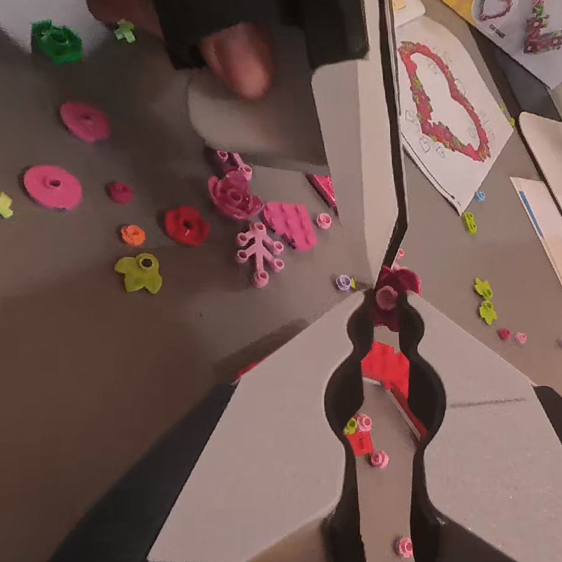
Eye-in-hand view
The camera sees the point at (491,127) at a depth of 39.4 centimeters.
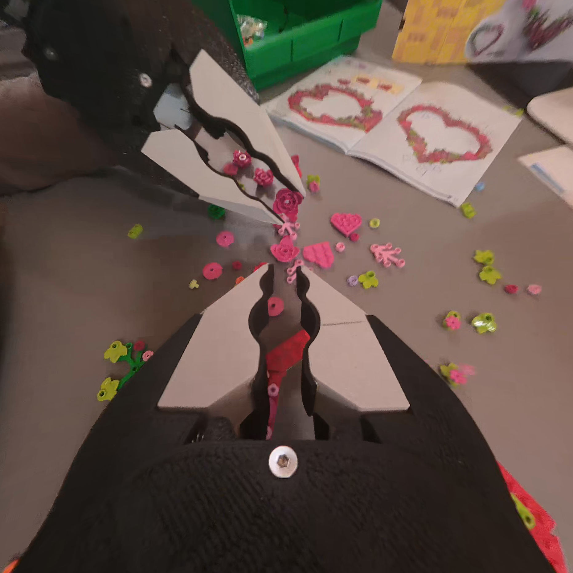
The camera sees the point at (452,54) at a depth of 33.2 centimeters.
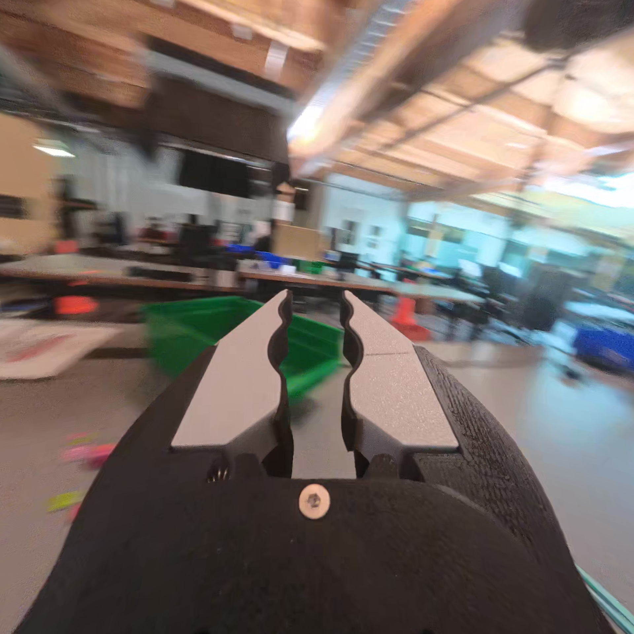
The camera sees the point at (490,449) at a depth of 6.3 centimeters.
